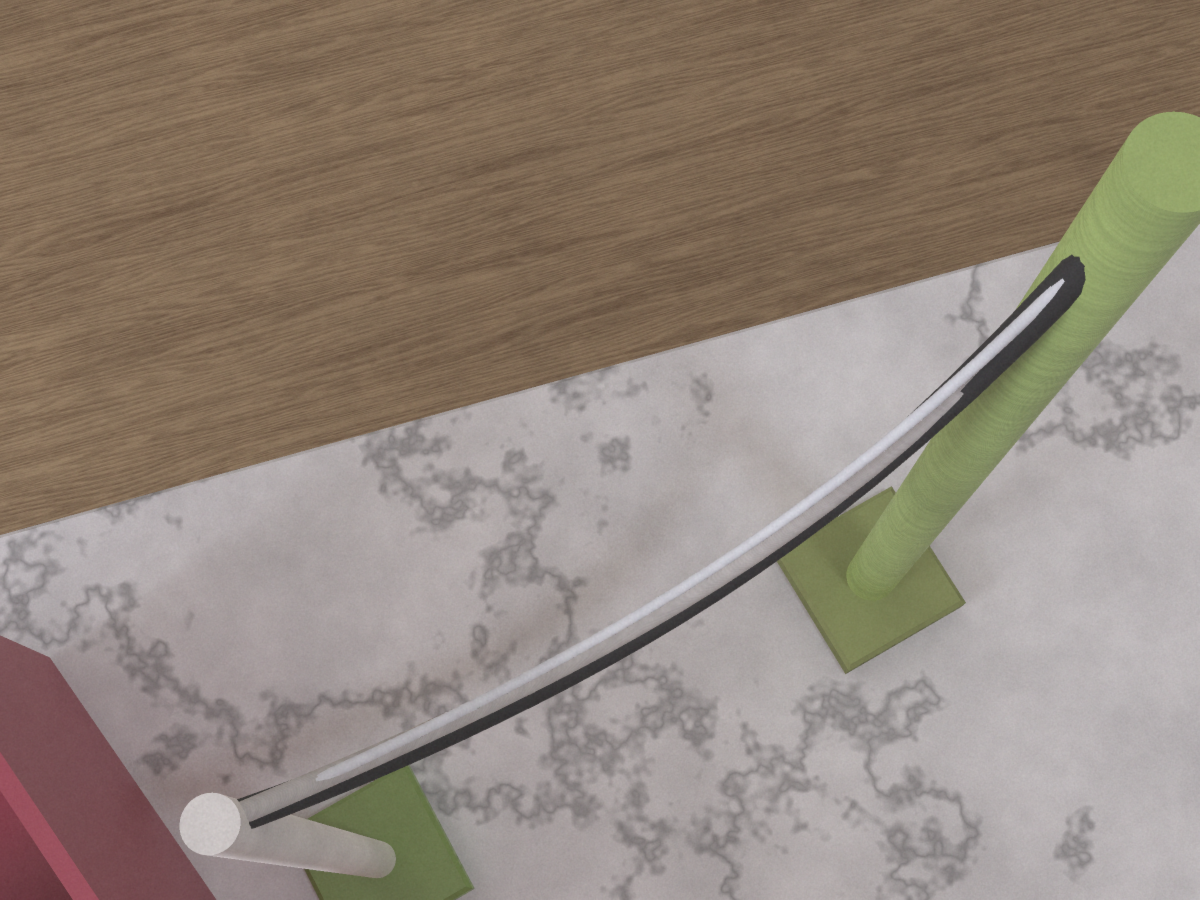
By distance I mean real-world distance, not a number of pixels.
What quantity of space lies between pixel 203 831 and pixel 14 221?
1.39 metres

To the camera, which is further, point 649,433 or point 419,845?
point 649,433

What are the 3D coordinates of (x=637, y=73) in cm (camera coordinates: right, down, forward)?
(3.9, -39.1, 171.3)

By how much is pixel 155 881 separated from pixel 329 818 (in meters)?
0.09

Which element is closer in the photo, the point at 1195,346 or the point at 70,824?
the point at 70,824

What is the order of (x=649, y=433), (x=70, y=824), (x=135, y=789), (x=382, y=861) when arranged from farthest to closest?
(x=649, y=433) > (x=135, y=789) > (x=382, y=861) > (x=70, y=824)

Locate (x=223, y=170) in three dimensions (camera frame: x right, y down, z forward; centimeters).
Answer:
(-38.6, -28.6, 169.0)

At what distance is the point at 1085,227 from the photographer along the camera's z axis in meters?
0.36

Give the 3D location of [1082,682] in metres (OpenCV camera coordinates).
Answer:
(0.216, 0.104, 0.738)

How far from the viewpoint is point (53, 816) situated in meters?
0.57

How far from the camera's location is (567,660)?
480 mm

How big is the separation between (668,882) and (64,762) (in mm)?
259

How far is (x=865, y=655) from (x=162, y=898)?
31.1cm

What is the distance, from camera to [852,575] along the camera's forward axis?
2.366 feet

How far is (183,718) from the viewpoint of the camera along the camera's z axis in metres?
0.74

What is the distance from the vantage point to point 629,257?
165.8cm

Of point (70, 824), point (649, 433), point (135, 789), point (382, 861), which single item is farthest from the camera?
point (649, 433)

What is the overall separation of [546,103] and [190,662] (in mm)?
1070

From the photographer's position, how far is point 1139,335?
0.78 metres

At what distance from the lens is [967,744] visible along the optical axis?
731 mm

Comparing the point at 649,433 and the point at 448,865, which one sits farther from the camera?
the point at 649,433

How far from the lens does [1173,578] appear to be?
75.0cm

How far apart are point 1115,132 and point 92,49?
3.494ft
